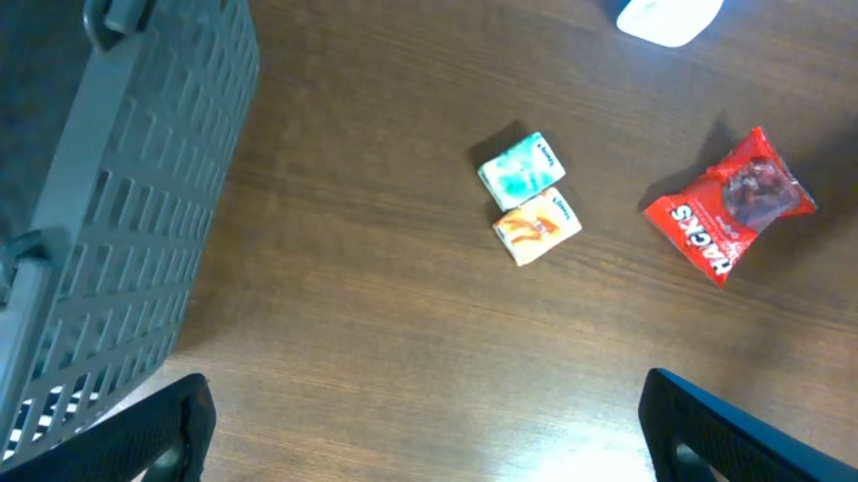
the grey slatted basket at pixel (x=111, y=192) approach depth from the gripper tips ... 13.8 cm
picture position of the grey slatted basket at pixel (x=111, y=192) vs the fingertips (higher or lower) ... higher
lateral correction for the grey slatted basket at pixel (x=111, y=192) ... left
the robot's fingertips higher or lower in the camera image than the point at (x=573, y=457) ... higher
